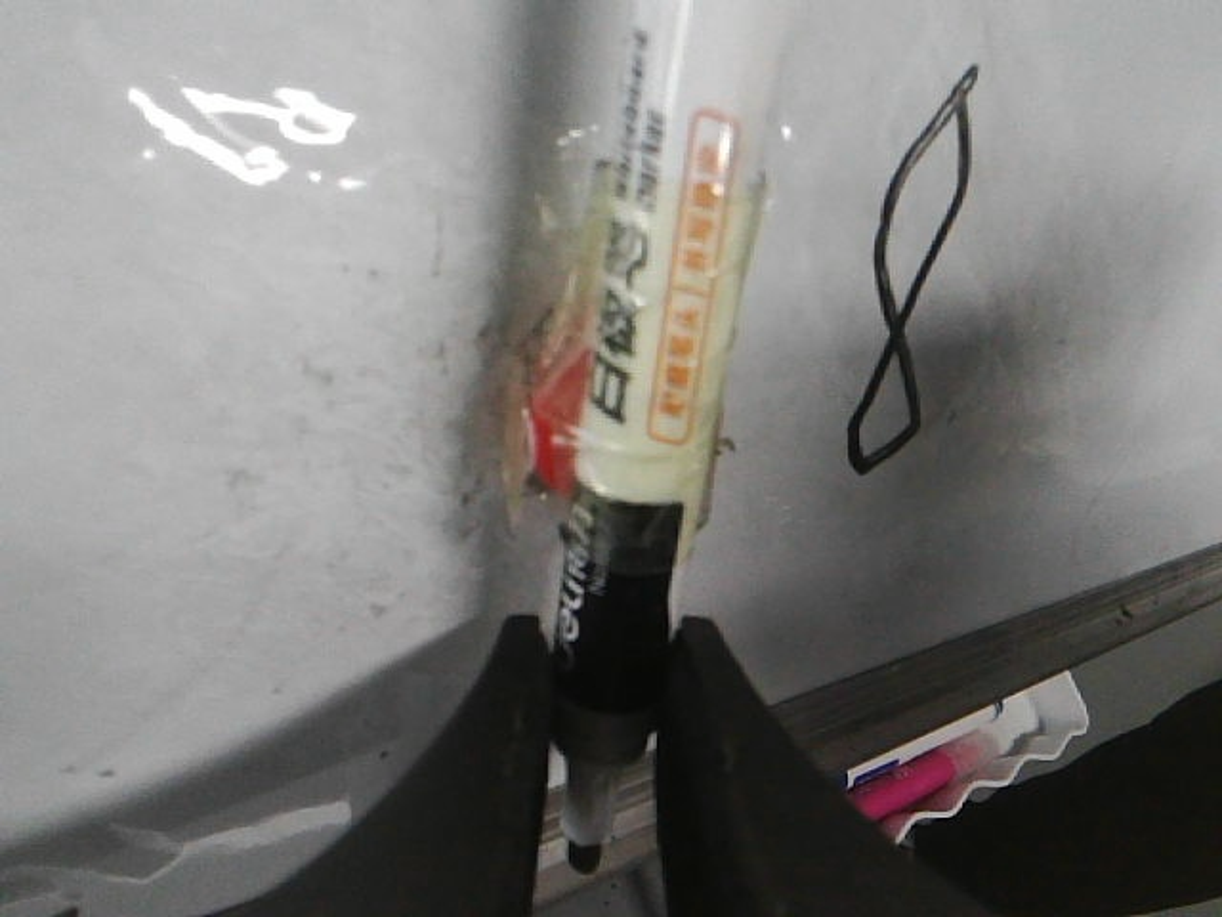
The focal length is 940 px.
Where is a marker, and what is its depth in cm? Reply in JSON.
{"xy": [680, 176], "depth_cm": 9.1}
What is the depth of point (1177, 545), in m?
0.278
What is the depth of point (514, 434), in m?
0.111
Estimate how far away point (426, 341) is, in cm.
10.1
